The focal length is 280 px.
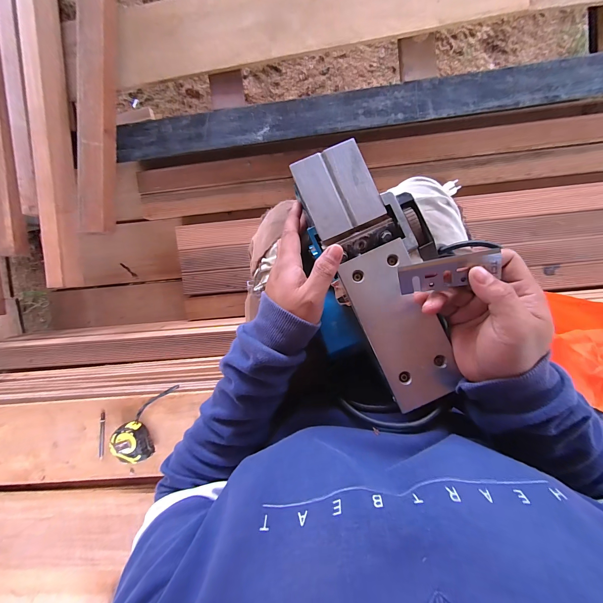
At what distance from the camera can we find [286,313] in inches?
10.82

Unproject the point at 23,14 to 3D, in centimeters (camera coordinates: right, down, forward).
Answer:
(-64.1, -66.1, 65.3)

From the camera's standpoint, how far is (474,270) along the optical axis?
0.772 ft

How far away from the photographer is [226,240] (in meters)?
0.893

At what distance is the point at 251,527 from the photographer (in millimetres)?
215

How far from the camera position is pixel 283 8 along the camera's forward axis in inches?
28.27

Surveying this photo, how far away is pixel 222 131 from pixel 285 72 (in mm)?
1192

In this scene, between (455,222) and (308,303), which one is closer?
(308,303)

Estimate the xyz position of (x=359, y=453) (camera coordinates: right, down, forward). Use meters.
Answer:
(0.053, 0.140, 0.261)

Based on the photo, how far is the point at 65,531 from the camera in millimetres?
680

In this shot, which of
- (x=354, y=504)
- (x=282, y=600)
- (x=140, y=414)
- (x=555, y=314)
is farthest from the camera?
(x=140, y=414)

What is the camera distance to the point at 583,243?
78.9 centimetres

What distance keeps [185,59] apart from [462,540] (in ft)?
3.358

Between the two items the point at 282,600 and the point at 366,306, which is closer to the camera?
the point at 282,600

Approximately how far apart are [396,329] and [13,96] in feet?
3.386

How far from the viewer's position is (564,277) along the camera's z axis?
787 millimetres

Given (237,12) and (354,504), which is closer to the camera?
(354,504)

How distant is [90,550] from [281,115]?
1.197 metres

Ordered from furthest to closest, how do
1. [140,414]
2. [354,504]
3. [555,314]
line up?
1. [140,414]
2. [555,314]
3. [354,504]

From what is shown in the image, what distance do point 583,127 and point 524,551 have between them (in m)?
1.065

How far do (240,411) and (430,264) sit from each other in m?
0.236

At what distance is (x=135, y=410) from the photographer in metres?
0.619

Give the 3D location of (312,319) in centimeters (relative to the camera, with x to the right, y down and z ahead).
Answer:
(1.1, 1.8, 27.9)
